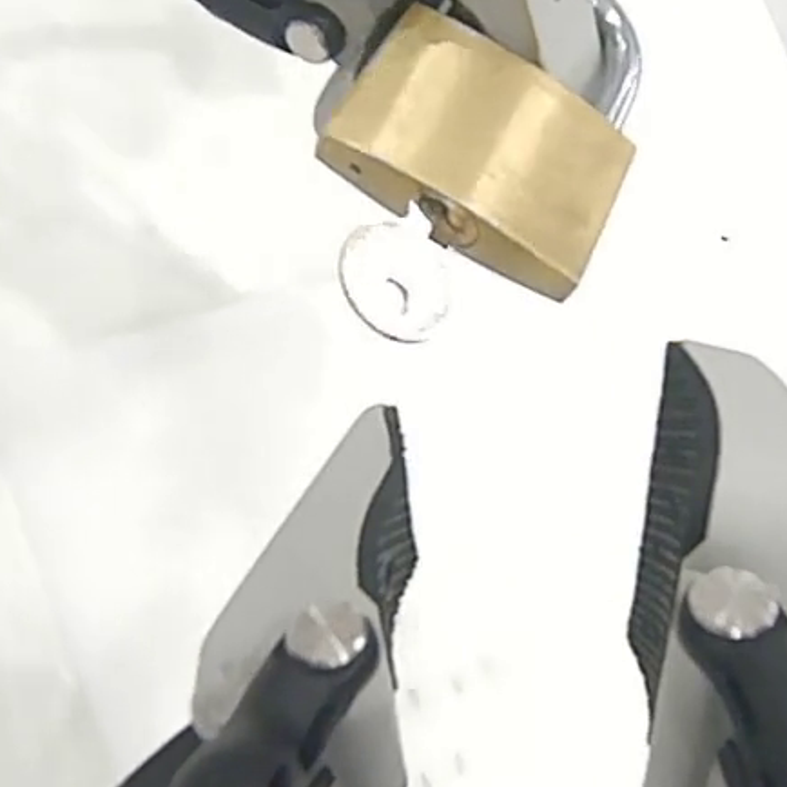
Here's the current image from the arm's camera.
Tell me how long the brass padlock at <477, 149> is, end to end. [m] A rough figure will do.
Probably 0.05 meters.
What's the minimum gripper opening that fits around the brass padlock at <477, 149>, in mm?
My estimate is 30 millimeters.
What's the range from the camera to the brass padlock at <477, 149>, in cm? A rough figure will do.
13 centimeters.
